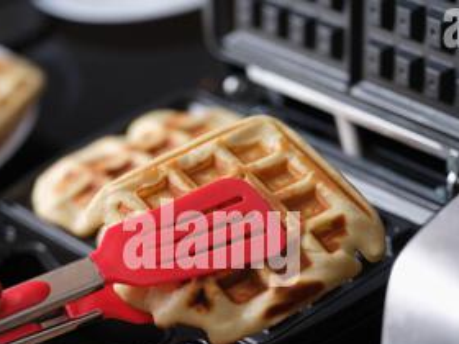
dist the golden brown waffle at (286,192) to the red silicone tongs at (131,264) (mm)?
95

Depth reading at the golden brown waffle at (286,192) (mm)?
858

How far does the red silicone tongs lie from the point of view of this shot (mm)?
801

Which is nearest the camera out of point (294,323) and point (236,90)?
point (294,323)

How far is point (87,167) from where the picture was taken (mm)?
1007

